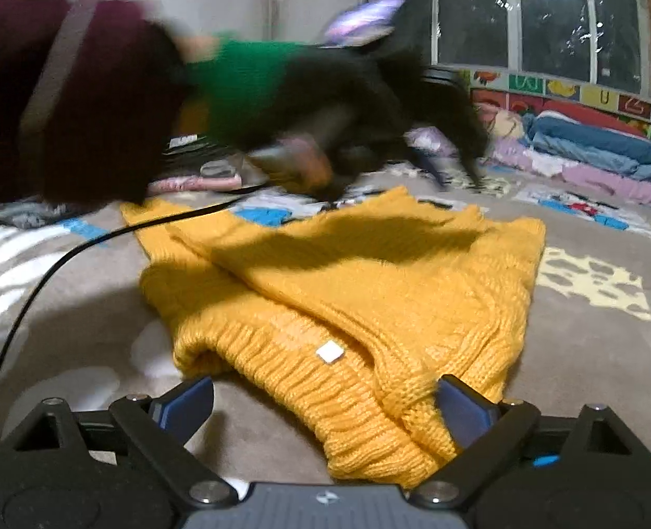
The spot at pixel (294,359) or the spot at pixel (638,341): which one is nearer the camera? Closer: the spot at pixel (294,359)
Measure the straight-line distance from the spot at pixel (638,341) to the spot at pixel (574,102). I get 164.8 cm.
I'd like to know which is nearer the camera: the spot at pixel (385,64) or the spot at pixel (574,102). The spot at pixel (385,64) is the nearer one.
